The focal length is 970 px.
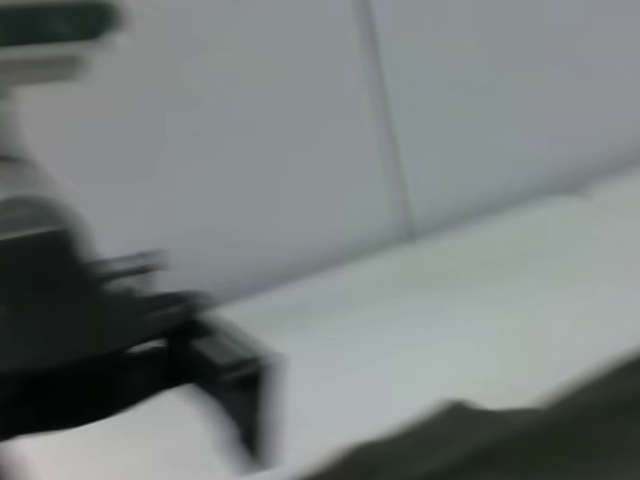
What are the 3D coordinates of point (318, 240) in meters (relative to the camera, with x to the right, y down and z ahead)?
(-0.001, 0.001, 0.871)

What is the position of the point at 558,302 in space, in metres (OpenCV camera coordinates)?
(0.170, 0.044, 0.694)

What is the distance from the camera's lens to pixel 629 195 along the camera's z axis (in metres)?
0.858

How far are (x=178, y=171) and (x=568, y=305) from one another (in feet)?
1.107

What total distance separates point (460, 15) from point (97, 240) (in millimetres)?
363

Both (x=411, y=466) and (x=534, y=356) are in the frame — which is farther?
(x=534, y=356)

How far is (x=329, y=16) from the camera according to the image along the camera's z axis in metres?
0.809

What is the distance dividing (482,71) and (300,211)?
0.205 meters

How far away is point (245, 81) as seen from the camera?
0.807m

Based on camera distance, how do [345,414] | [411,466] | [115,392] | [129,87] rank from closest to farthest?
1. [115,392]
2. [411,466]
3. [345,414]
4. [129,87]

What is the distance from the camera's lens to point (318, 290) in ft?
2.700

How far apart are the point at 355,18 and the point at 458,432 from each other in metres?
0.394

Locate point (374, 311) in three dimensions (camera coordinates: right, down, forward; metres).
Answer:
(0.042, 0.055, 0.753)

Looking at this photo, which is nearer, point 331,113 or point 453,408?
point 453,408

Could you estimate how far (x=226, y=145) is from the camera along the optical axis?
82.1cm

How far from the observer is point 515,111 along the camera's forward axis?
0.882m

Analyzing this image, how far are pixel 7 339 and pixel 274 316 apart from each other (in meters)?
0.449

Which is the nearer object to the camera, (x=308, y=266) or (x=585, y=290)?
(x=585, y=290)

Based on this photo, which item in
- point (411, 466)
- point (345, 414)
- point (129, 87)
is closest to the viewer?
point (411, 466)

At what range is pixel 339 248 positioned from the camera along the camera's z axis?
2.885 ft

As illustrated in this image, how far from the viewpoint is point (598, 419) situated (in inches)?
20.96

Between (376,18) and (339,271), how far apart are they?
0.721 ft

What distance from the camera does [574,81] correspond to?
888 mm
